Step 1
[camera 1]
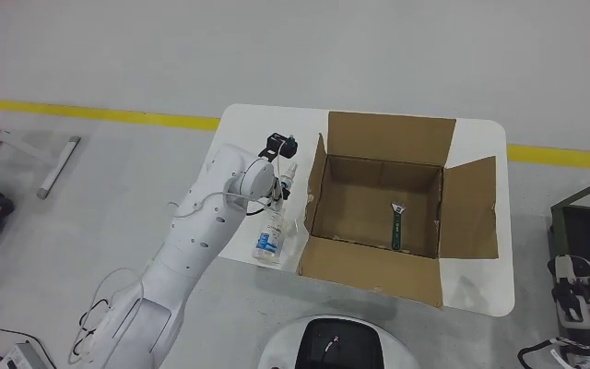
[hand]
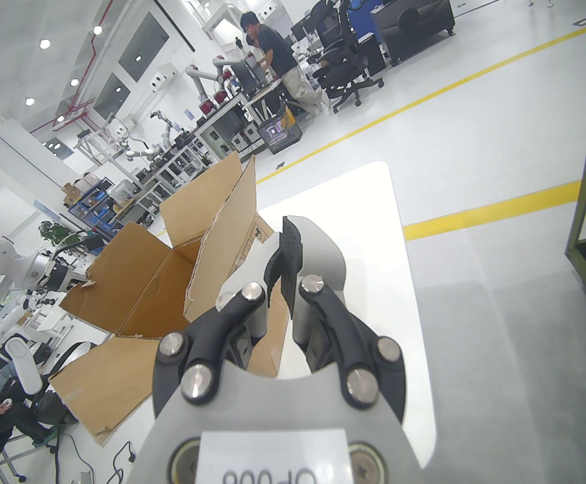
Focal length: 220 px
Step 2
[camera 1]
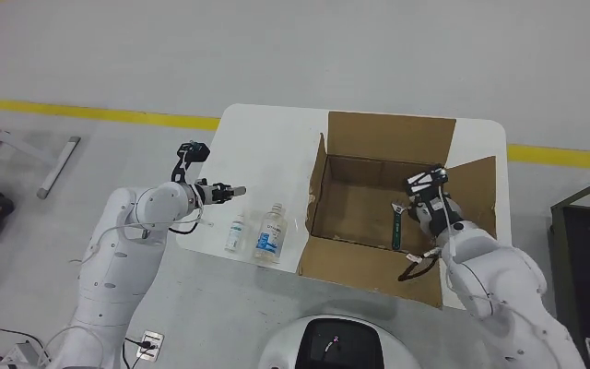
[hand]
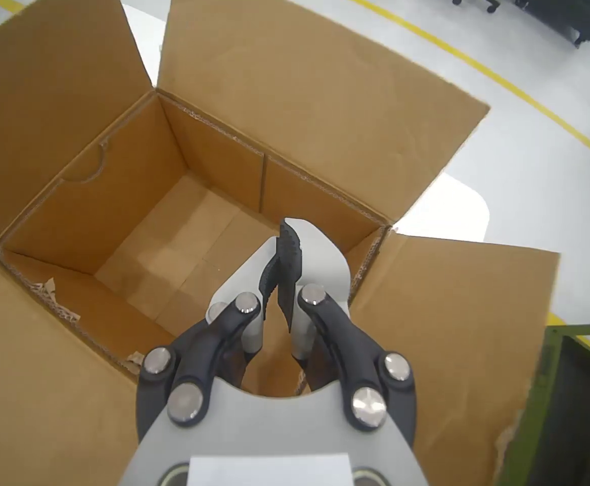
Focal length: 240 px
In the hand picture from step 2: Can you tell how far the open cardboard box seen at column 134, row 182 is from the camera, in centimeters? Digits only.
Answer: 30
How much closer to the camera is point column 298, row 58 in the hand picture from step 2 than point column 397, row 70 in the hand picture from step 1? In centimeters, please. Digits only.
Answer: 244
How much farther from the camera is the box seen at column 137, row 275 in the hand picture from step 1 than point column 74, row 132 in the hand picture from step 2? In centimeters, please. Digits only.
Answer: 29
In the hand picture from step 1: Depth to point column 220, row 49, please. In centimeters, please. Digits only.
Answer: 440
